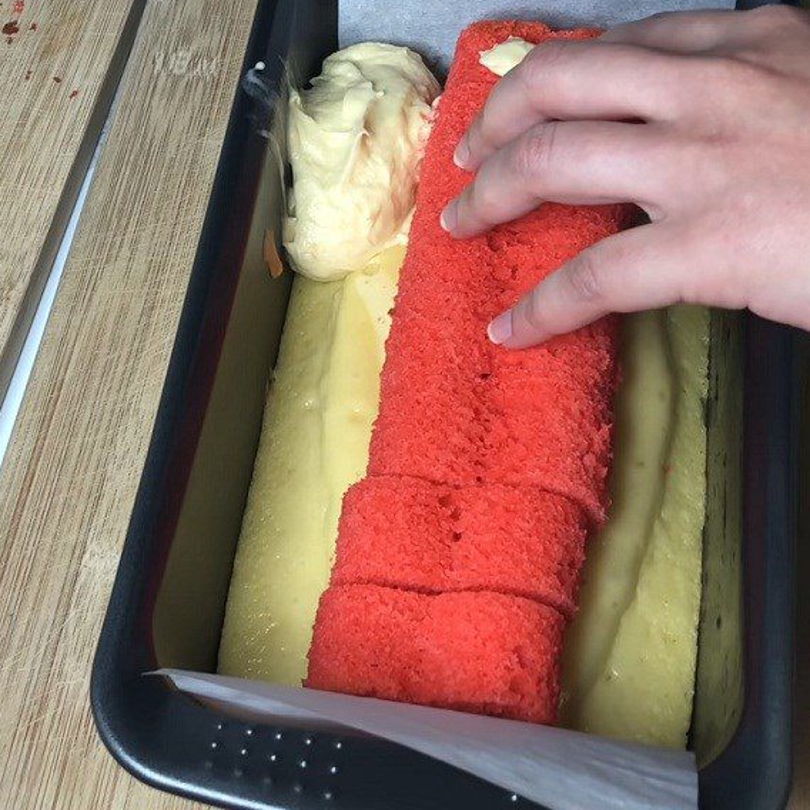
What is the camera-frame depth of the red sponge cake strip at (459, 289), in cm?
30.0
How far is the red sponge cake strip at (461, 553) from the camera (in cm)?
28.2
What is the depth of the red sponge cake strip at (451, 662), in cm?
27.2
